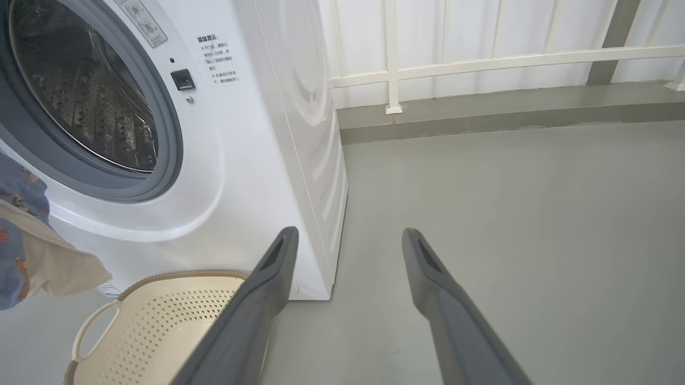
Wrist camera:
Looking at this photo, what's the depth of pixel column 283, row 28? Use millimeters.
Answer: That's 336mm.
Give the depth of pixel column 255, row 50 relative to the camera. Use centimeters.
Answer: That's 26.7cm.
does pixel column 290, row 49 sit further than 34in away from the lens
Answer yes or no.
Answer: No.
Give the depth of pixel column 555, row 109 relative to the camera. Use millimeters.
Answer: 892mm.
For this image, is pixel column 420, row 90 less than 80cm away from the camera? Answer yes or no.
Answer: No.
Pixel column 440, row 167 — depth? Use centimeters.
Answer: Depth: 83.0cm.
